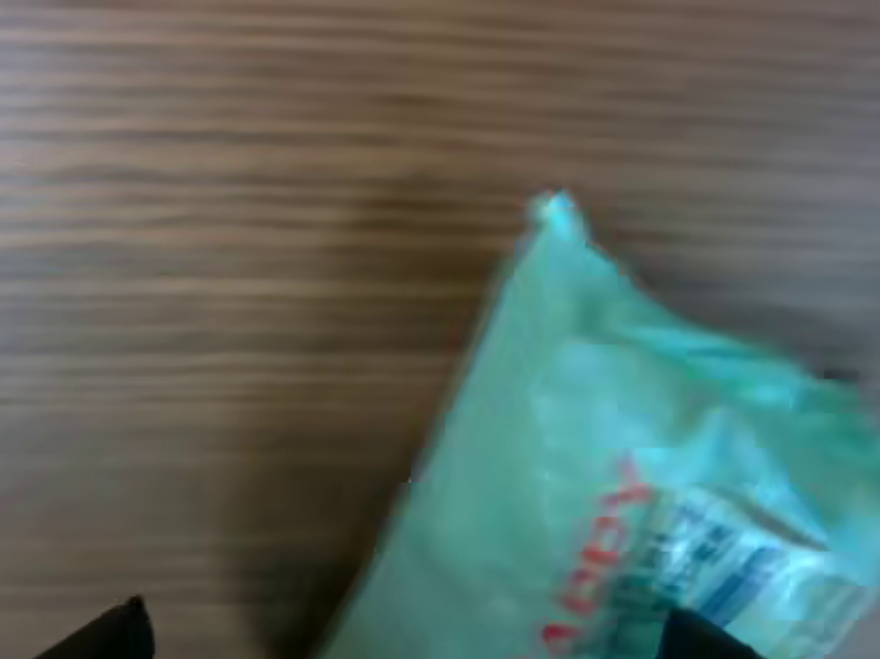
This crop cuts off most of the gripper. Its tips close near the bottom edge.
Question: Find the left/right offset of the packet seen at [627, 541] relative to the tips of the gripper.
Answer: I'd say 28 mm to the right.

